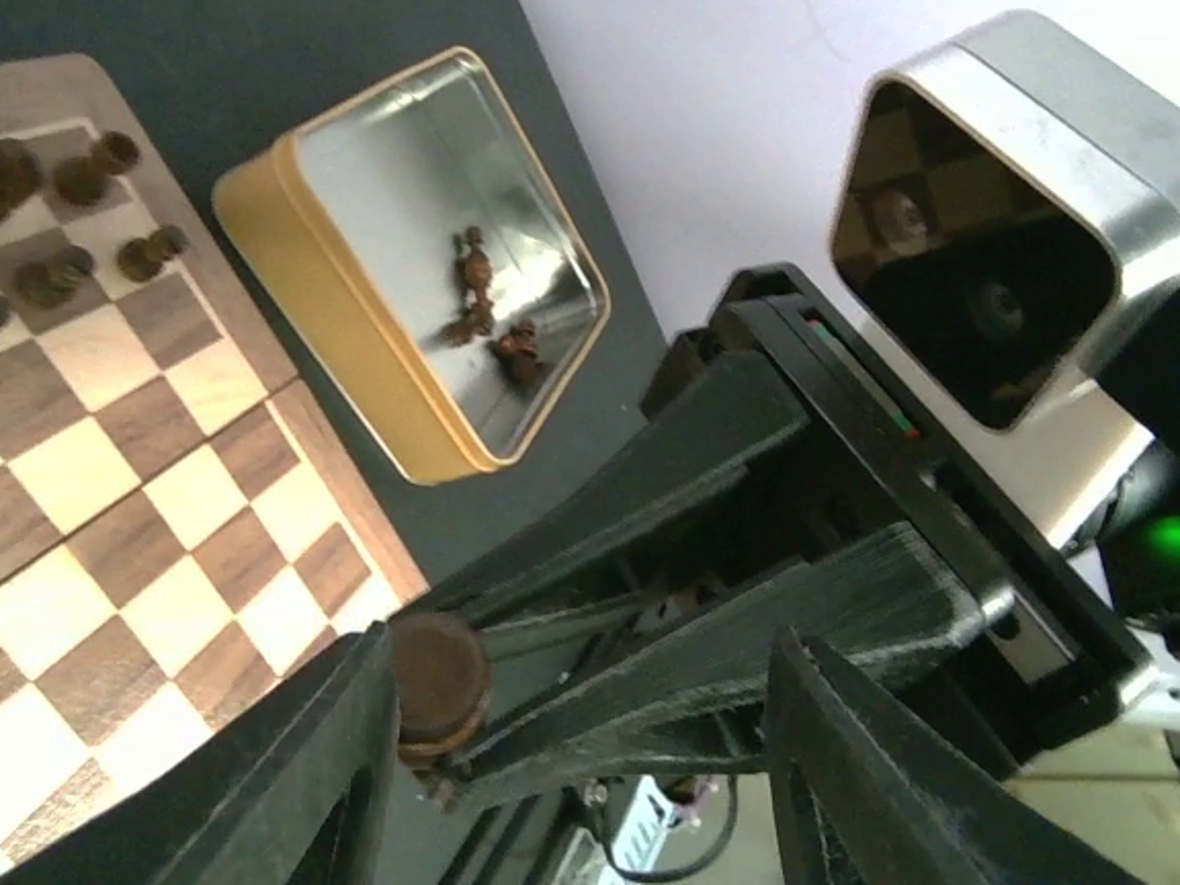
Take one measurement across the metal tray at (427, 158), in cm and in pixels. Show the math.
Real size ≈ 19.7 cm
Edges: (377, 94), (554, 390)
Size in pixels = √((554 - 377)² + (390 - 94)²) = 345 px
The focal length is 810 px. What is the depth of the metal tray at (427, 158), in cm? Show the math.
Depth = focal length · real size / size in pixels = 810 · 19.7 / 345 = 46.3 cm
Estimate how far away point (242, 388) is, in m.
0.316
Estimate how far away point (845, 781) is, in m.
0.067
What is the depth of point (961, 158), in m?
0.097
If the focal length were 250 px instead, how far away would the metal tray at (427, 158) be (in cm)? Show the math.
Depth = focal length · real size / size in pixels = 250 · 19.7 / 345 = 14.3 cm
